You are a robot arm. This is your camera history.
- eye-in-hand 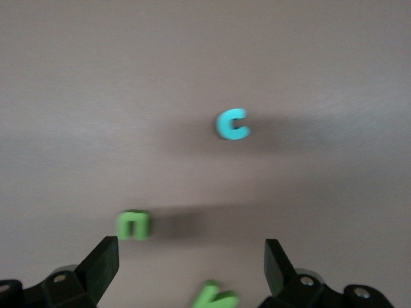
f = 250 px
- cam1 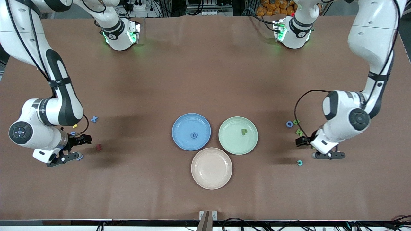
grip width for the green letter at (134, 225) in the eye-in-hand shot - 2.9 cm
